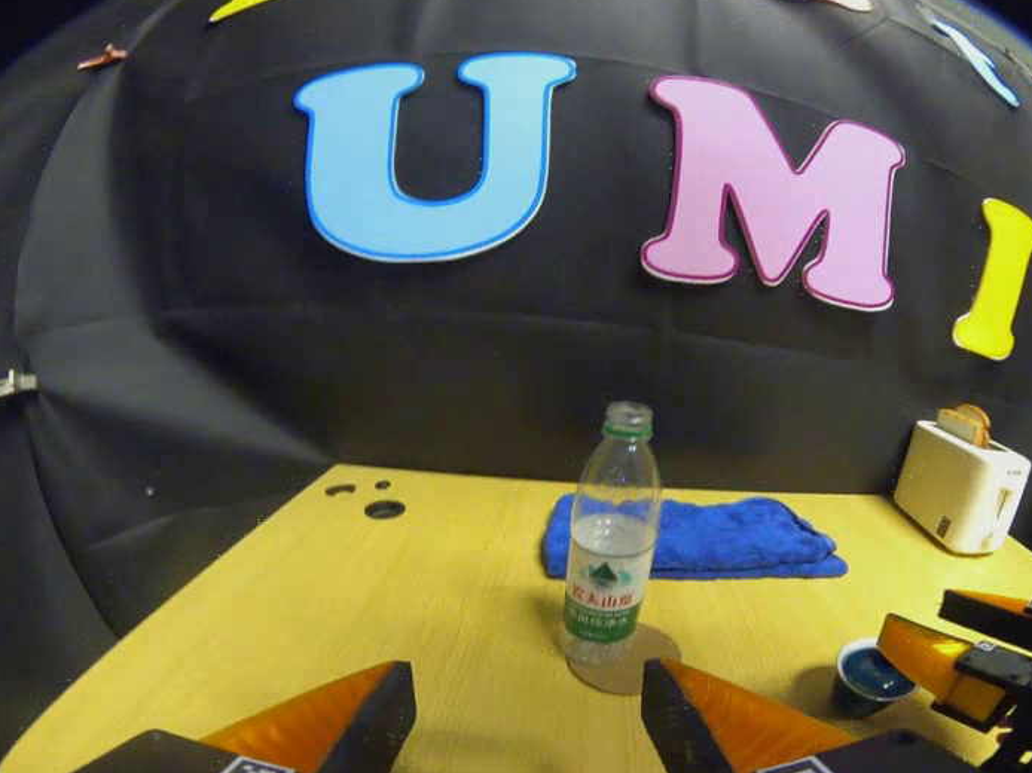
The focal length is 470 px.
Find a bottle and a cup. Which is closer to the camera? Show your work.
Bottle: at (619, 489), depth ≈ 30.2 cm
Cup: at (870, 683), depth ≈ 23.1 cm
Depths: 23.1 < 30.2
Closer to the camera: cup
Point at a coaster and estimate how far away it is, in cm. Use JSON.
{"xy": [607, 675], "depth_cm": 34.1}
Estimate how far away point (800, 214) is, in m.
0.44
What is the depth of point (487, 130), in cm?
43.4
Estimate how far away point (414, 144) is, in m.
0.44
